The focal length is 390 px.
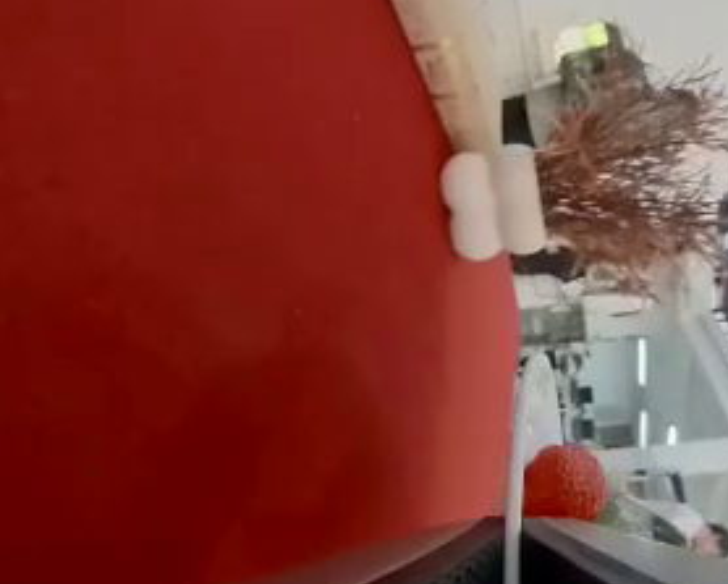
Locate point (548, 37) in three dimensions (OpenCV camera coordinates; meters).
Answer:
(1.135, -1.799, 2.300)

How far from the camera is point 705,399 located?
3094 millimetres

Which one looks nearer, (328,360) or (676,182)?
(328,360)

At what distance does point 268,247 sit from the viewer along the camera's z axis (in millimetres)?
140

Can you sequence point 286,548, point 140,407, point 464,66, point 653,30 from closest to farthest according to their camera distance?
1. point 140,407
2. point 286,548
3. point 464,66
4. point 653,30

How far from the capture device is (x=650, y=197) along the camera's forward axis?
0.738ft

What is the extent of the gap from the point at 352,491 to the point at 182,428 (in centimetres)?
8.1

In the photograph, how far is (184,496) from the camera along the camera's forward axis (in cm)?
9.4

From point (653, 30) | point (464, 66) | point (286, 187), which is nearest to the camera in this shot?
point (286, 187)

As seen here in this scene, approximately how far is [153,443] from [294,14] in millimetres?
169

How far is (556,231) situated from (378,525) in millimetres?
244

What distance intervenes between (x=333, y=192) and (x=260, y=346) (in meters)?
0.081

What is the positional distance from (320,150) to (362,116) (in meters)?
0.051

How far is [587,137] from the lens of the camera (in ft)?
0.781

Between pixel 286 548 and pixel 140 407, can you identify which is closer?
pixel 140 407

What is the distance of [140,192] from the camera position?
101 millimetres

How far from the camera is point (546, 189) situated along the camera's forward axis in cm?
27.4

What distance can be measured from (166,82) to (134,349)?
0.073 metres

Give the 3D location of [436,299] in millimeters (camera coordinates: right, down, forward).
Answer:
(49, 5, 274)

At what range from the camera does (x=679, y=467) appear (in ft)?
8.208

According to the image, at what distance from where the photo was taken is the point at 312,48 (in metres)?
0.174

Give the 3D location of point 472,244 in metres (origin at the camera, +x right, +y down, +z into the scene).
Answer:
(0.085, -0.039, 0.311)
